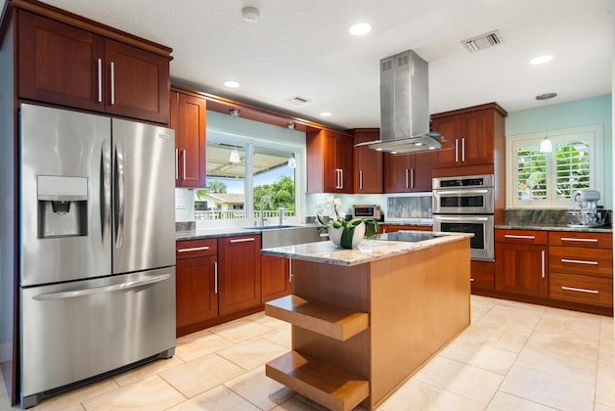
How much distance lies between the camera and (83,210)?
2253mm

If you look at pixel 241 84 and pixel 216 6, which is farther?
pixel 241 84

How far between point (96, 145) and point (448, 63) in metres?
2.97

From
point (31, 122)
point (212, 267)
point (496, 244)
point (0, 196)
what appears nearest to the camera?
point (31, 122)

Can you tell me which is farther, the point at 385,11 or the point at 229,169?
the point at 229,169

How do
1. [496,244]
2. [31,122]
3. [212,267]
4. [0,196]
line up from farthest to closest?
[496,244]
[212,267]
[0,196]
[31,122]

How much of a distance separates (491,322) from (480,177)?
6.12ft

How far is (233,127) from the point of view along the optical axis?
433cm

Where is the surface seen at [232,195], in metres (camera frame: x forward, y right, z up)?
(4.40, -0.98, 0.13)

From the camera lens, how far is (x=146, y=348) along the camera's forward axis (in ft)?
8.30

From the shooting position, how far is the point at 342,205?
5.85m

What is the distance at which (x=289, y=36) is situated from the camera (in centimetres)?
259

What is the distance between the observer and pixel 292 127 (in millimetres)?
4819

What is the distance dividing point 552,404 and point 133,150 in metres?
3.20

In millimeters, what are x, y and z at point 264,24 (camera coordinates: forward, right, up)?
(2423, -308, 1291)

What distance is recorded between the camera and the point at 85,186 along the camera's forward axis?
2.24 m

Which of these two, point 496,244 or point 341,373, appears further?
point 496,244

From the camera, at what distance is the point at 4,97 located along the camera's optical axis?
2309 millimetres

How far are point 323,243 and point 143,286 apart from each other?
1.38 meters

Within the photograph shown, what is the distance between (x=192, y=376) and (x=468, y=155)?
4.10m

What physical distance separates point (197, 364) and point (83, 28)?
254cm

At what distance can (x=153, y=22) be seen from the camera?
2382 millimetres

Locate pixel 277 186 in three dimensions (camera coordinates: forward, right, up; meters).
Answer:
(4.98, -0.45, 0.28)
